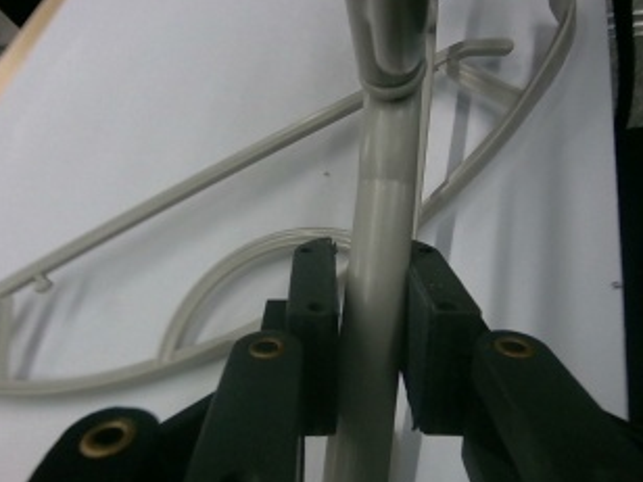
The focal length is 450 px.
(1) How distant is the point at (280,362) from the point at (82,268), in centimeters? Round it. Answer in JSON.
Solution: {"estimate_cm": 26}
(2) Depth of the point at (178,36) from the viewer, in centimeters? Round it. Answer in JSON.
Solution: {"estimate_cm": 37}
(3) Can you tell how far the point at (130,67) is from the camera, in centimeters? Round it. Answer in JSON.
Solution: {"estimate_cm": 37}
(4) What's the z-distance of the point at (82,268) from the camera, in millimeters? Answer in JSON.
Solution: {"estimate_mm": 281}
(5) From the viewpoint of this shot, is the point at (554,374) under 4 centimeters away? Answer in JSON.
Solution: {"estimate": false}
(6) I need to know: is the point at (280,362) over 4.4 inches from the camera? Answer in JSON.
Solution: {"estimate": false}
